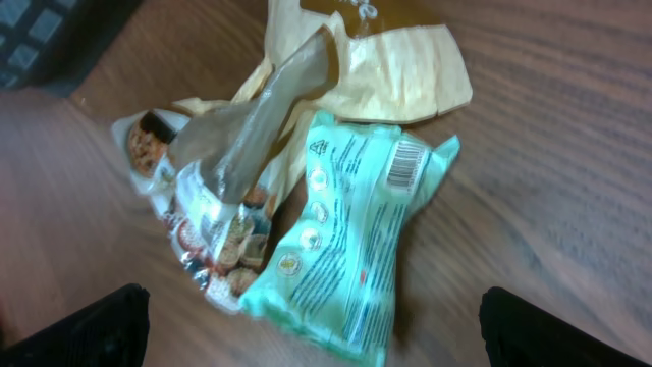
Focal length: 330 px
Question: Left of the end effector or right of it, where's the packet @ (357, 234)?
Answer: right

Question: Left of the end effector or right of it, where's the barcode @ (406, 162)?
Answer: right

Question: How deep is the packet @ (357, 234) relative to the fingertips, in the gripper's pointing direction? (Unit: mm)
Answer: 60

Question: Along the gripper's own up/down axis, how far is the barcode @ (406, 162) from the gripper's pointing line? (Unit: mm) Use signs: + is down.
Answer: -14

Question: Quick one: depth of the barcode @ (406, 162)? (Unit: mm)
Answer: 159

